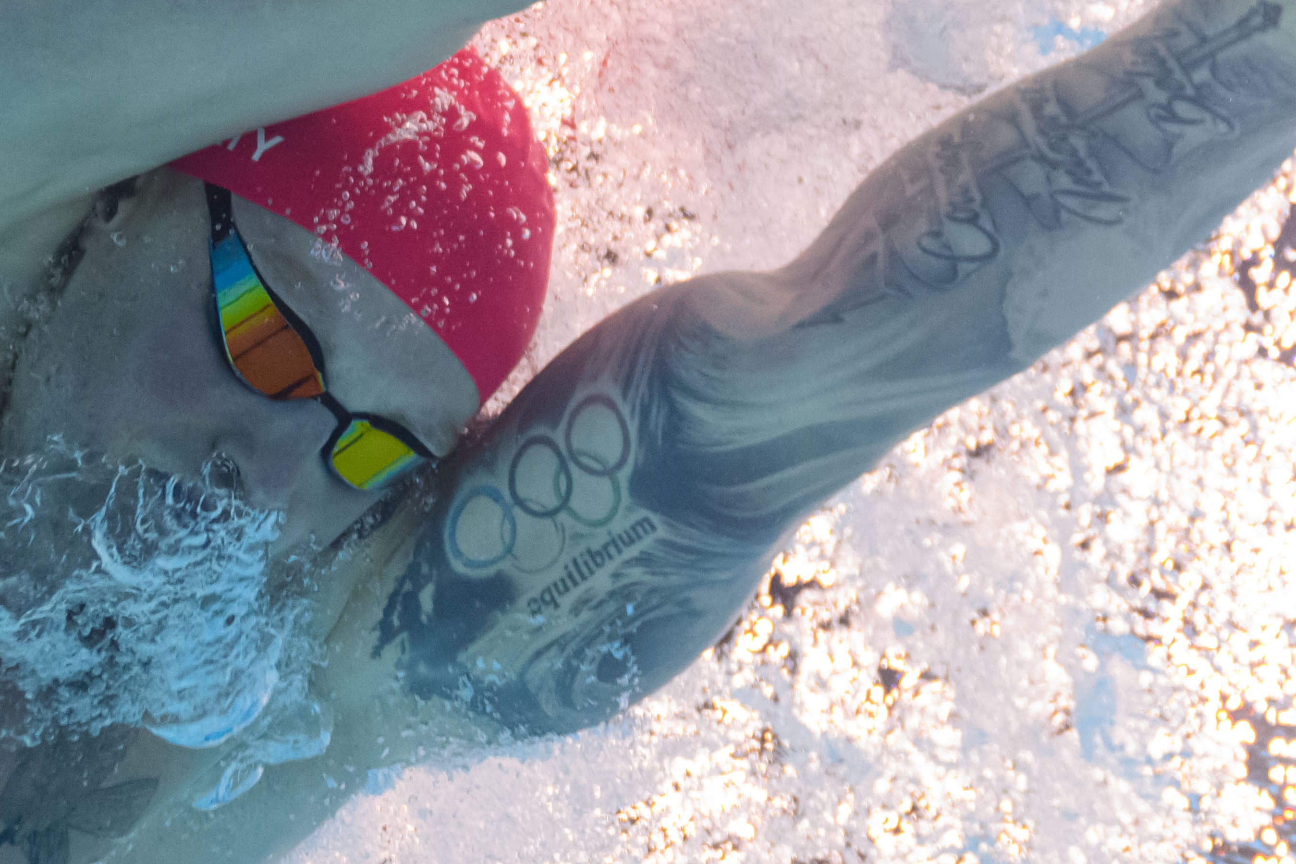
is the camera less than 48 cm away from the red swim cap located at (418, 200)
no
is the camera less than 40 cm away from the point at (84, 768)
no
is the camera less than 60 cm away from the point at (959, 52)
no
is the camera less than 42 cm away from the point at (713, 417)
no
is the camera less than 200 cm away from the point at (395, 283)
yes
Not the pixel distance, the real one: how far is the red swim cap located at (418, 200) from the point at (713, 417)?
about 14.8 cm
